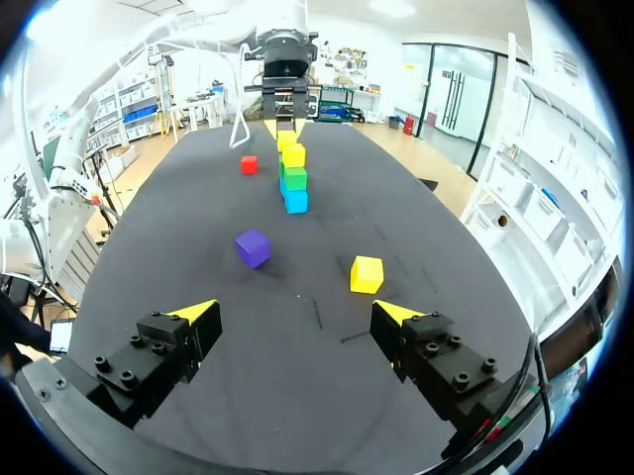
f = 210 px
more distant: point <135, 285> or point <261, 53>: Point <261, 53>
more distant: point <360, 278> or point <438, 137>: Point <438, 137>
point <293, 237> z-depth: 28cm
